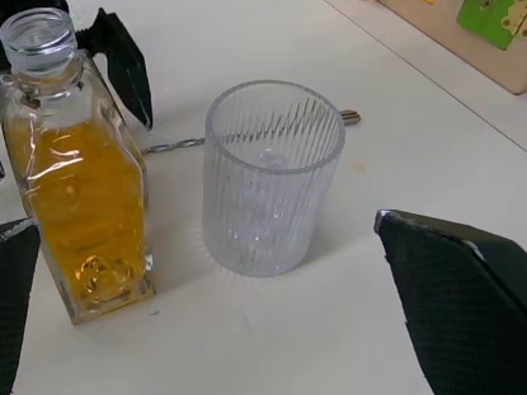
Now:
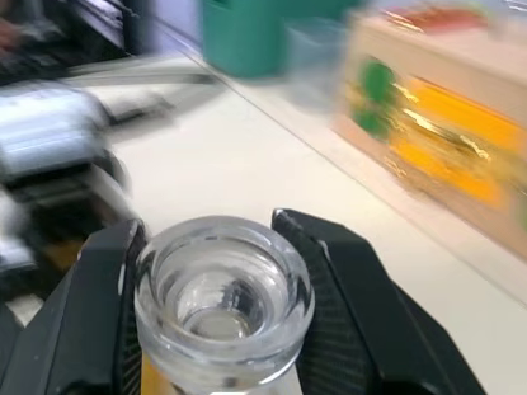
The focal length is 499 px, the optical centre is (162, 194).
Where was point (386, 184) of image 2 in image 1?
out of view
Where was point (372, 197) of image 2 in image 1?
out of view
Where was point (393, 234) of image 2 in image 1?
[334, 32]
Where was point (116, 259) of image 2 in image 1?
on the gripper
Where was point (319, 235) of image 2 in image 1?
on the gripper
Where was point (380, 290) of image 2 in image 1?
on the gripper
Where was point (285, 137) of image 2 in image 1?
out of view
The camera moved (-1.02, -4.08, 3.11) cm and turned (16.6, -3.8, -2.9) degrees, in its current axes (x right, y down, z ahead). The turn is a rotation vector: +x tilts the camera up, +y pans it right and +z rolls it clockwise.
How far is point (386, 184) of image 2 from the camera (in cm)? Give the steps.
In image 1: out of view, so can't triangulate
Depth by eye ≈ 49.0 cm
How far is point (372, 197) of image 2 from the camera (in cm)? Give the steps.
In image 1: out of view, so can't triangulate
Depth by eye ≈ 47.8 cm
